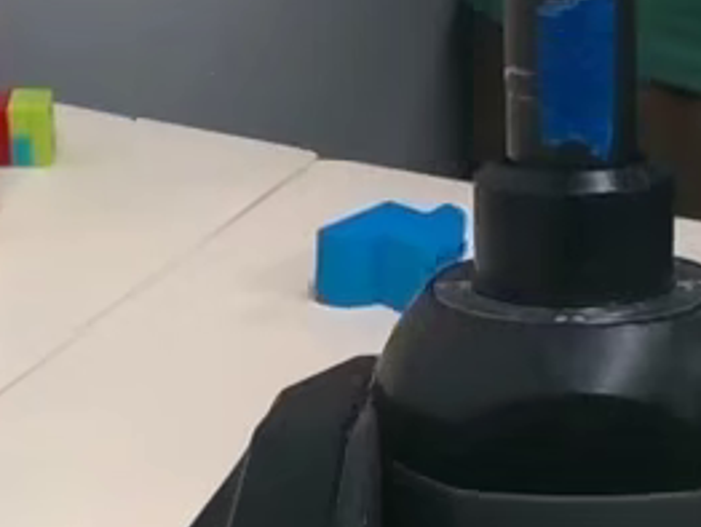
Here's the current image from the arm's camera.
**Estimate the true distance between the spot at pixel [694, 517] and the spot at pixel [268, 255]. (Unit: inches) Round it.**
17

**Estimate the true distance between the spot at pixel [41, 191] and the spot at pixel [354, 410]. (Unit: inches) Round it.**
20

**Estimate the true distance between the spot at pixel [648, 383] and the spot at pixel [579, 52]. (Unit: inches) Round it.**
1

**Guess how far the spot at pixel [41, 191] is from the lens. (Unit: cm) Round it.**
56

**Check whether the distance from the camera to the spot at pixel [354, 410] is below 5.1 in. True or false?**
True.

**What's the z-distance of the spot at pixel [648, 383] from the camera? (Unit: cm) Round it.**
7

